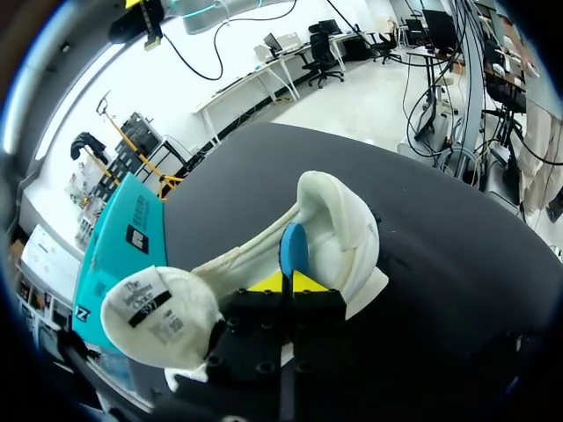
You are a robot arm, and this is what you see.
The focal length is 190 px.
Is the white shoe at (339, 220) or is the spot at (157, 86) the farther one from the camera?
spot at (157, 86)
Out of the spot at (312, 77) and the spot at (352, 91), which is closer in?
spot at (352, 91)
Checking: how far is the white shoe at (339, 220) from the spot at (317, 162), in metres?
0.20
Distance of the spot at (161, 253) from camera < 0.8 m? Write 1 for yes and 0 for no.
1
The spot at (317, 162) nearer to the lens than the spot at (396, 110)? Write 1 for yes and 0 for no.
1
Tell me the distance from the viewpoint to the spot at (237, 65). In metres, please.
2.31
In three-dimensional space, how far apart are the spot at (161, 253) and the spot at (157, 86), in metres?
2.86
